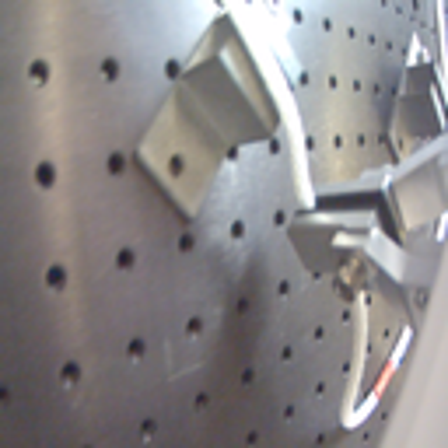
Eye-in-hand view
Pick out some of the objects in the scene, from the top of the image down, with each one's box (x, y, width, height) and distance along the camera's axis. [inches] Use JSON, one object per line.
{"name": "white cable", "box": [224, 0, 91, 210], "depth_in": 4.5}
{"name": "metal angle bracket", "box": [136, 14, 144, 206], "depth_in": 4.9}

